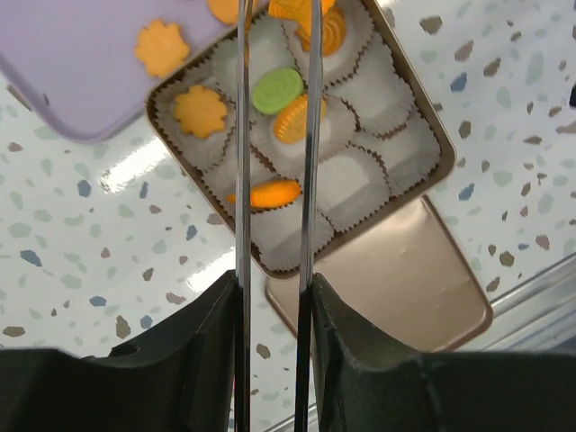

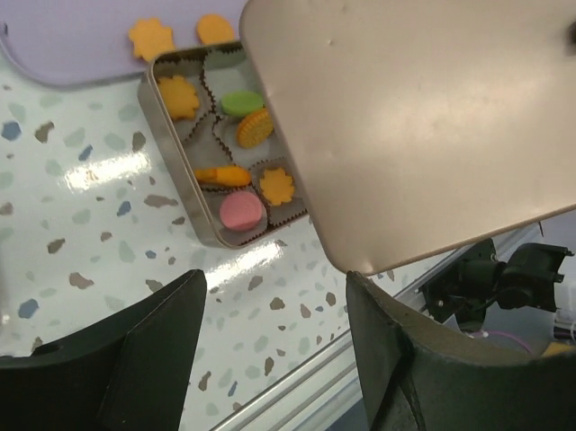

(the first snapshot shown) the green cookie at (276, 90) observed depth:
0.28 metres
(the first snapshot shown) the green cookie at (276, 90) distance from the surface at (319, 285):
0.21 metres
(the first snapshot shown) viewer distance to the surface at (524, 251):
0.36 metres
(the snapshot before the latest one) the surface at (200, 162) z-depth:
0.30 metres
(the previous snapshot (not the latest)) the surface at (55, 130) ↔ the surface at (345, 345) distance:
0.32 metres
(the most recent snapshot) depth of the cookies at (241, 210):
0.36 metres
